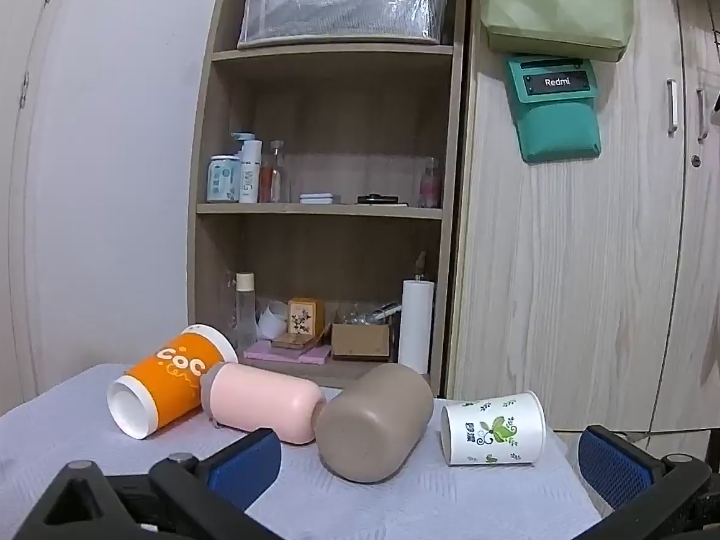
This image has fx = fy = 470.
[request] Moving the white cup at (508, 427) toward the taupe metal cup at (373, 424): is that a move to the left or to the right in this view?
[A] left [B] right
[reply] A
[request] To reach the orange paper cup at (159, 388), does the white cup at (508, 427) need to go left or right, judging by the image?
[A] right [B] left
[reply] B
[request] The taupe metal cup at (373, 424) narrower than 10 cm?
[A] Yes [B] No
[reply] A
